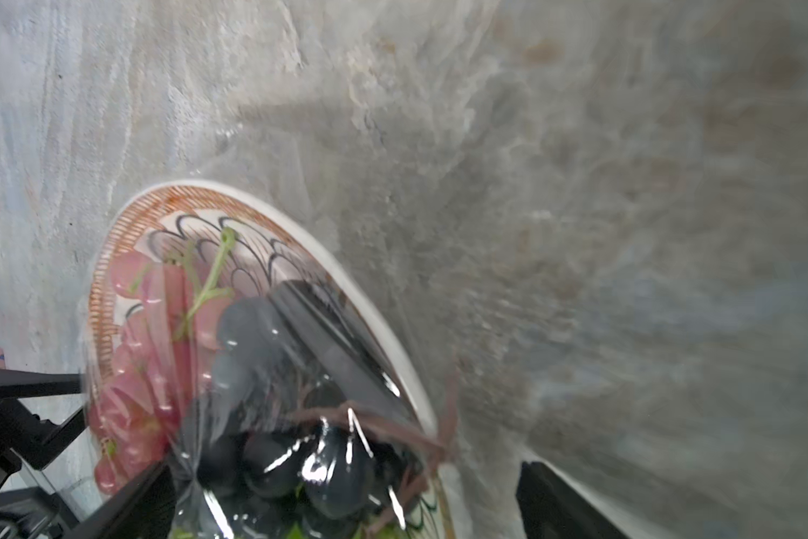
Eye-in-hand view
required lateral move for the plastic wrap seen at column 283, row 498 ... left
